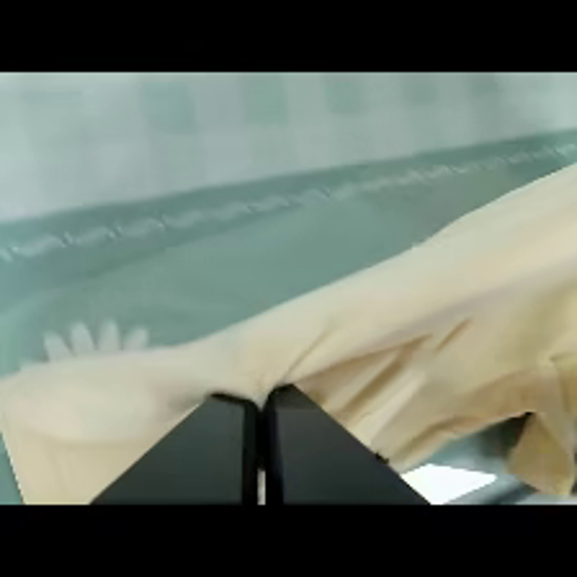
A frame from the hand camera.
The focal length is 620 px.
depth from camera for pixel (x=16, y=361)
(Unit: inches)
about 15.7 inches

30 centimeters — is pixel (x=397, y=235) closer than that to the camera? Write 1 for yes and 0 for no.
0

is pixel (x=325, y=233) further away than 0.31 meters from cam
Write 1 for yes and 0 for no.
1

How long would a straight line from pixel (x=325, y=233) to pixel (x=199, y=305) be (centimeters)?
about 12.4 centimeters

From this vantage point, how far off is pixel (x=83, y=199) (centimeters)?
about 42.1 centimeters

